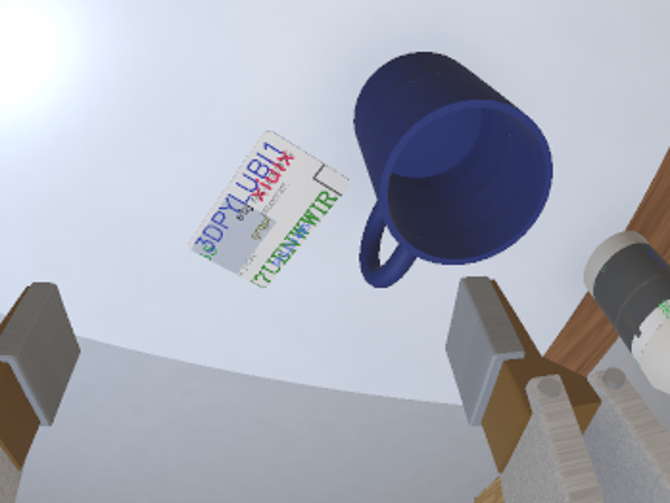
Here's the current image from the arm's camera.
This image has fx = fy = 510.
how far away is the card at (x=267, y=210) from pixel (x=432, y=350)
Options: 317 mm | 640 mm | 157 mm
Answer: 157 mm
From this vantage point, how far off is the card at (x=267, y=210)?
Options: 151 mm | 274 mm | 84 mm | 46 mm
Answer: 274 mm
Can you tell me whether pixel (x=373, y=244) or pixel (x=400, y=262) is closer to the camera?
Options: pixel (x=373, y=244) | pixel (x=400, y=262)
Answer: pixel (x=400, y=262)
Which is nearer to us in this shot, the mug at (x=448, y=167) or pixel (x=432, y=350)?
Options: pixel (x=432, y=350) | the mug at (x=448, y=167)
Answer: the mug at (x=448, y=167)
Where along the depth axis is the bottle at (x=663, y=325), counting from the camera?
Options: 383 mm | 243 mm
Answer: 243 mm
